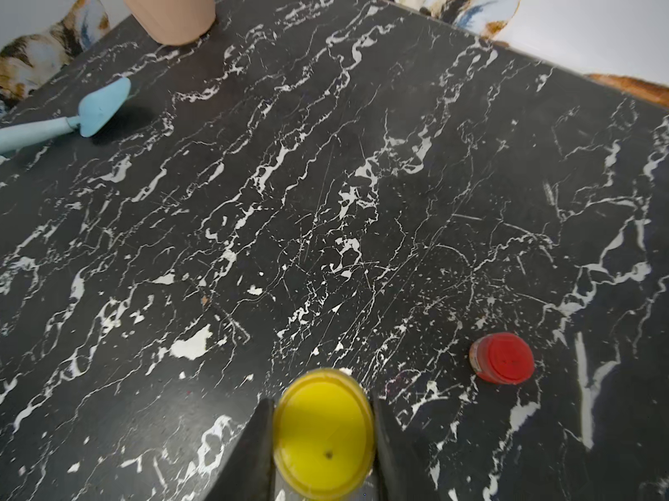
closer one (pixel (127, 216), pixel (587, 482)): Pixel (587, 482).
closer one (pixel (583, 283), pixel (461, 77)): Pixel (583, 283).
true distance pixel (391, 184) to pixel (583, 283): 19 cm.
